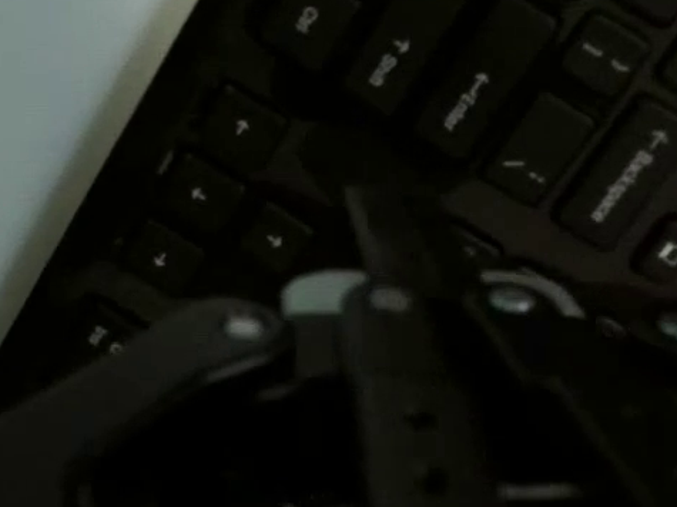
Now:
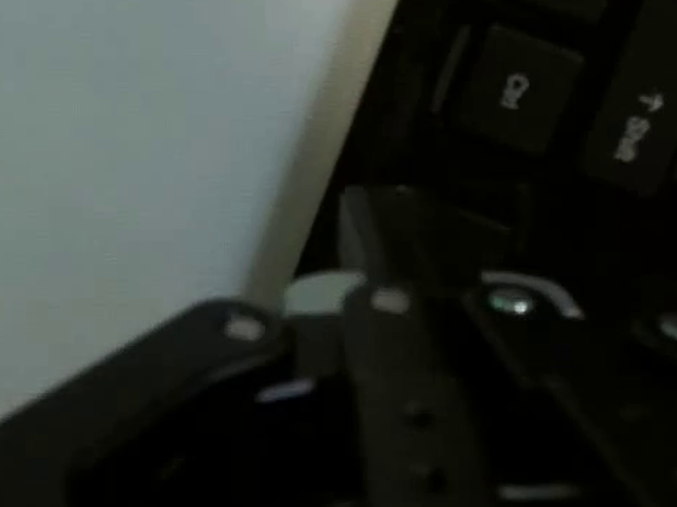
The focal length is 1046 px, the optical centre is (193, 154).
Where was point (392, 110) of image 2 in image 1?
[217, 16]
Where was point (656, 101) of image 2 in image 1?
[404, 46]
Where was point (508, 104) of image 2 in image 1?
[301, 28]
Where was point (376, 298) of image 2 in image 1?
on the gripper
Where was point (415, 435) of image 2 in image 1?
on the gripper
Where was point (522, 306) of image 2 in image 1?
on the gripper
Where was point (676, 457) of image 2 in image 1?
on the gripper
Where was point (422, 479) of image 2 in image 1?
on the gripper
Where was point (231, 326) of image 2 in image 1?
on the gripper
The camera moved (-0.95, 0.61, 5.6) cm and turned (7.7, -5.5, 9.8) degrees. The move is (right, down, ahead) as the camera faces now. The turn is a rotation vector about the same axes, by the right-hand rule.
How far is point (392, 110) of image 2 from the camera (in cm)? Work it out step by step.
Match in image 1: (217, 16)
Lens distortion: small
Corrected for the turn = (217, 16) rotated by (-7.7, 5.5, -9.8) degrees = (305, 146)
Parallax in x = 305 − 392 = -87 px
Pixels from centre = 305 − 193 = 112 px
Depth = (focal length × move right − pixels from centre × move ahead) / parallax = (1046 × (-0.95) − 112 × 5.6) / (-87) = (-993.7 − 627.2) / (-87) = -1620.9 / (-87) = 18.6 cm
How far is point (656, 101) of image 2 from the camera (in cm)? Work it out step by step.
Match in image 1: (404, 46)
Lens distortion: small
Corrected for the turn = (404, 46) rotated by (-7.7, 5.5, -9.8) degrees = (499, 142)
Parallax in x = 499 − 656 = -157 px
Pixels from centre = 499 − 193 = 306 px
Depth = (focal length × move right − pixels from centre × move ahead) / parallax = (1046 × (-0.95) − 306 × 5.6) / (-157) = (-993.7 − 1713.6) / (-157) = -2707.3 / (-157) = 17.2 cm
